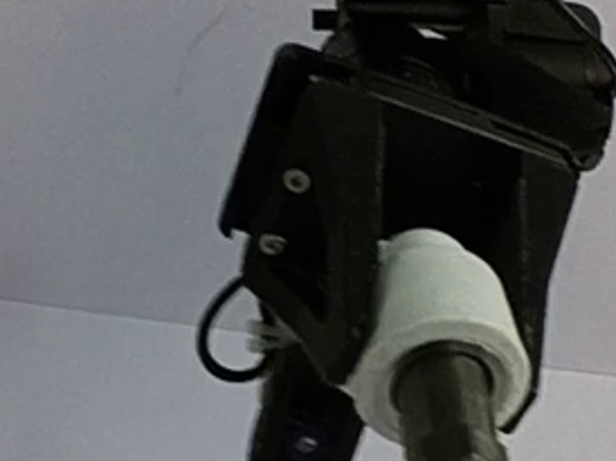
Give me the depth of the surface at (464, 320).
15.1 centimeters
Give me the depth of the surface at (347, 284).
16.5 centimeters
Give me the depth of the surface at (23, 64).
74.0 centimeters
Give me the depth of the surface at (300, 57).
21.7 centimeters
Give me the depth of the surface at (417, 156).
21.6 centimeters
